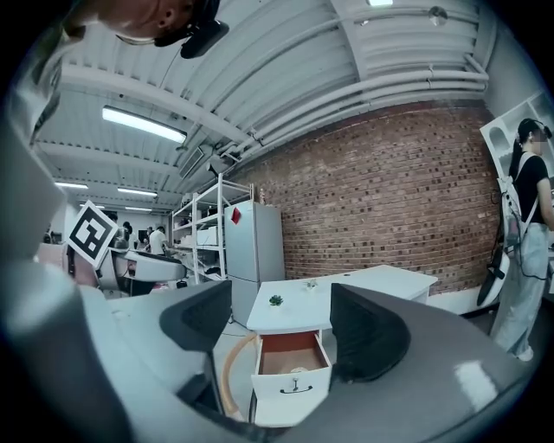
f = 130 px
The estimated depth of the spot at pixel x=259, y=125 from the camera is 1.837m.
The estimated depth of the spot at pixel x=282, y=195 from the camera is 1.804m.
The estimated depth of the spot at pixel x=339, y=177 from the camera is 1.358m.
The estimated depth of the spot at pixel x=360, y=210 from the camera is 1.222m.
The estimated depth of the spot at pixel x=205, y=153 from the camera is 1.991m.
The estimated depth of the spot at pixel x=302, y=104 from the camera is 1.453m.
